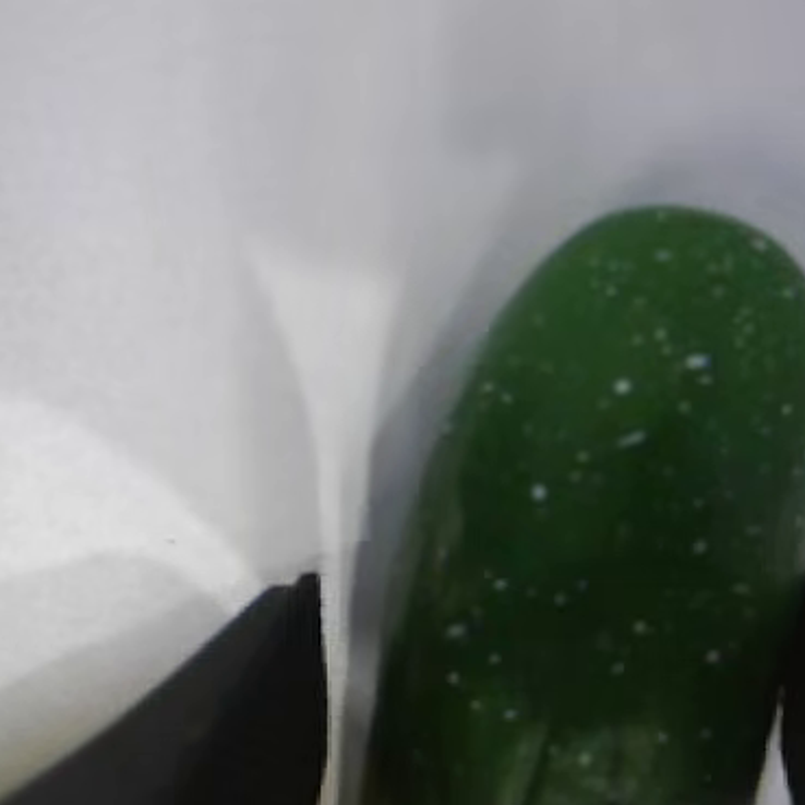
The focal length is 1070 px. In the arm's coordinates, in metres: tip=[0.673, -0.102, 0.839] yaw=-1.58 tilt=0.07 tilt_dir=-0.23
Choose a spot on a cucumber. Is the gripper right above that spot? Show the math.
Cucumber: at (603, 627)
Where the gripper would land: (552, 655)
Error right in the image ≈ 0.004 m
Error up in the image ≈ 0.016 m
Image right, in the arm's axes = (cos(yaw), sin(yaw)) = (cos(-1.58), sin(-1.58)) = (-0.009, -1.000)
Image up, in the arm's axes = (-sin(yaw), cos(yaw)) = (1.000, -0.009)
Move = error right × image right + error up × image up = 0.004 × (-0.009, -1.000) + 0.016 × (1.000, -0.009) = (0.016, -0.004) m
Goal = tip + move = (0.673, -0.102) + (0.016, -0.004) = (0.689, -0.106) m
Distance to move = √(0.016² + (-0.004)²) = 0.016 m
Lined up (within 0.02 m)? 0.016 < 0.02, so yes
